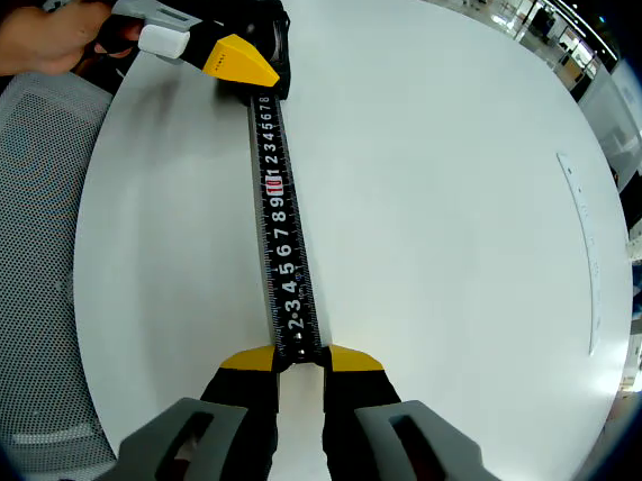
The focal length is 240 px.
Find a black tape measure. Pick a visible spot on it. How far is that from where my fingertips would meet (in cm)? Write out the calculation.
Where the fingertips would meet: pixel (309, 336), depth ~ 12.5 cm
Black tape measure: pixel (289, 287), depth ~ 11.5 cm
Ahead = object depth - fingertip depth = 11.5 - 12.5 = -1.0 cm
Right of the fingertips ~ -1.0 cm
Down from the fingertips ~ -3.3 cm
Total distance = sqrt(ahead**2 + right**2 + down**2) = sqrt((-1.0)**2 + (-1.0)**2 + (-3.3)**2) = 3.6 cm
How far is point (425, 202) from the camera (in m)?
0.149
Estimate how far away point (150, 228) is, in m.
0.146
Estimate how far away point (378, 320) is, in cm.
13.0
